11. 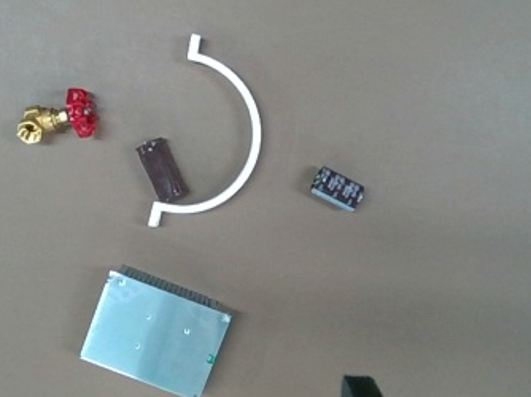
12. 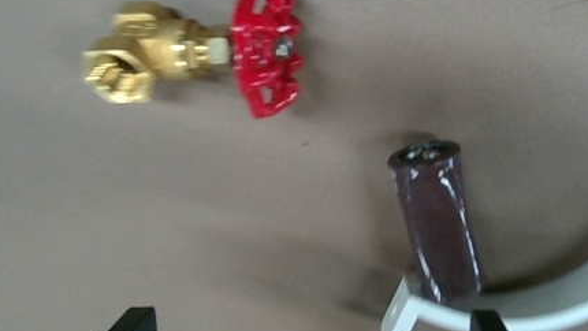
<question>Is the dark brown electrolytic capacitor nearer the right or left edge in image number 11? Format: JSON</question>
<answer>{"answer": "left"}</answer>
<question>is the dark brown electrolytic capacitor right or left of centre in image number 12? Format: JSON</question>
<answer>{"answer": "right"}</answer>
